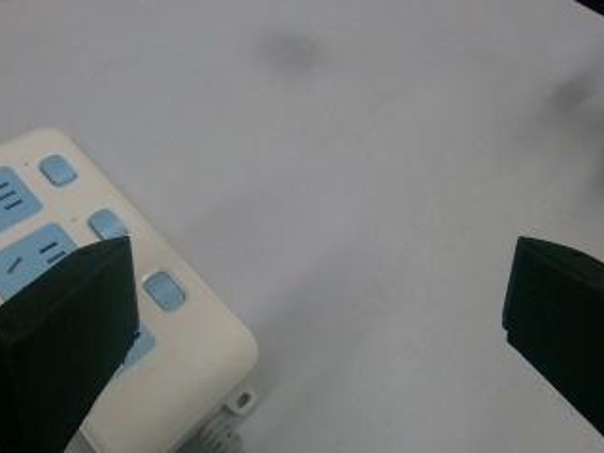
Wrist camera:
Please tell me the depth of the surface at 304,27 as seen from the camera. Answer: About 35.8 cm.
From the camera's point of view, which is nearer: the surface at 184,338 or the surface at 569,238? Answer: The surface at 184,338.
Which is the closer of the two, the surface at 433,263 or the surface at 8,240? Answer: The surface at 8,240.
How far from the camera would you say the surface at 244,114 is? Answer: About 28.7 cm.
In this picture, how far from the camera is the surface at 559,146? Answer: About 34.5 cm.
